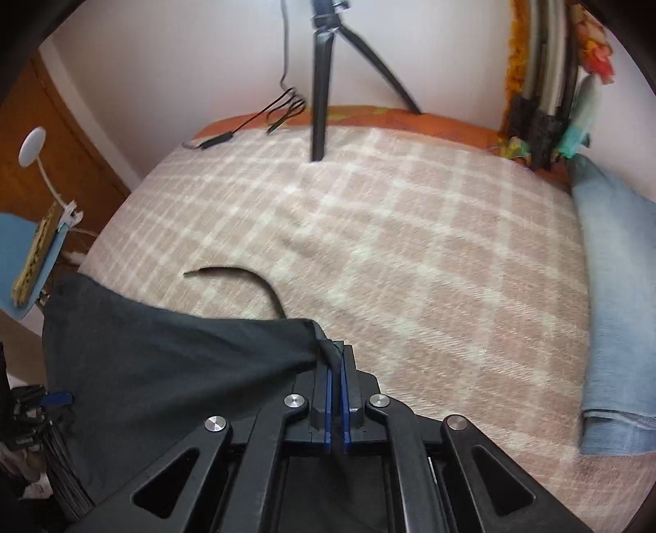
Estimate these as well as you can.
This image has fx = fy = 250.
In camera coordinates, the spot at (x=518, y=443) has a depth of 4 in.
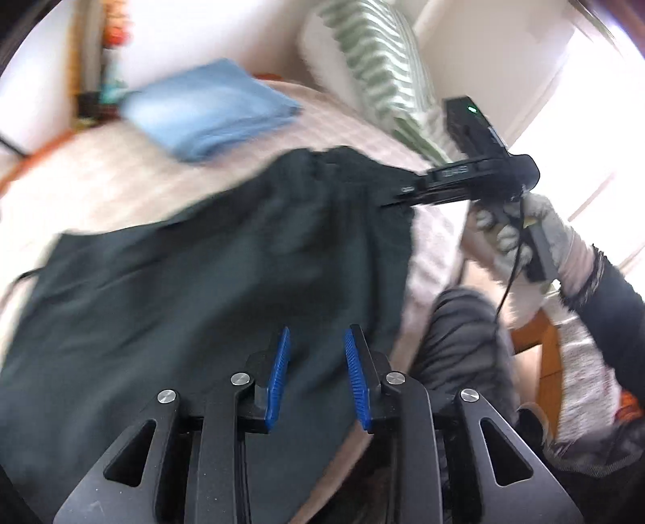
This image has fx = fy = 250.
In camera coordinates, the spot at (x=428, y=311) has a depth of 11 in.
